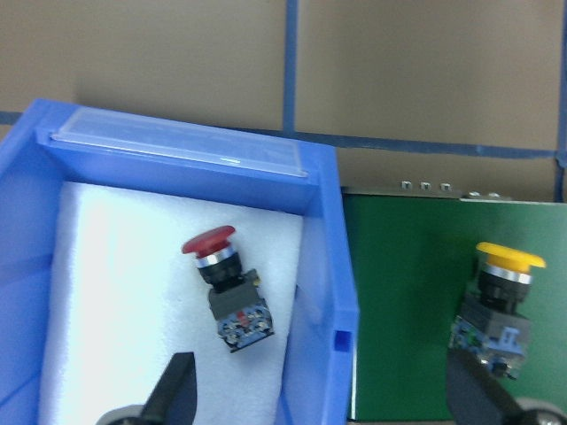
fingertips → the foam	17.3 cm.
